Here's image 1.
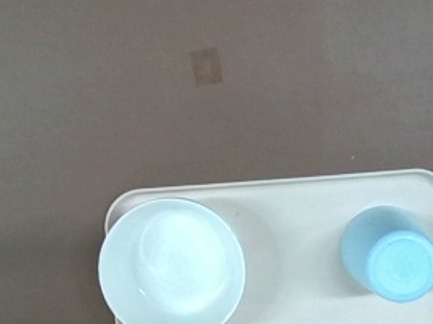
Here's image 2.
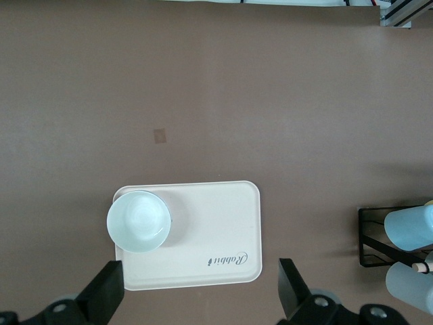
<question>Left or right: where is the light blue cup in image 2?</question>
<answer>left</answer>
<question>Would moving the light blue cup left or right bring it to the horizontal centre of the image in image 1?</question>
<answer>left</answer>
